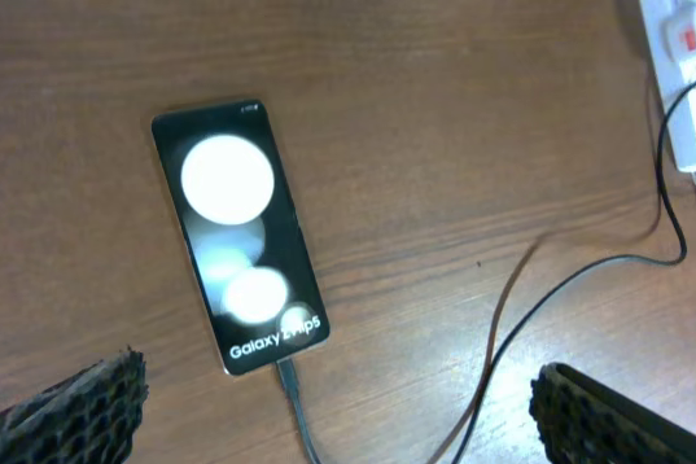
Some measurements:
> The distance from the gripper fingertips to the phone at (213, 140) is what? Report lengths in inches.
~8.2in
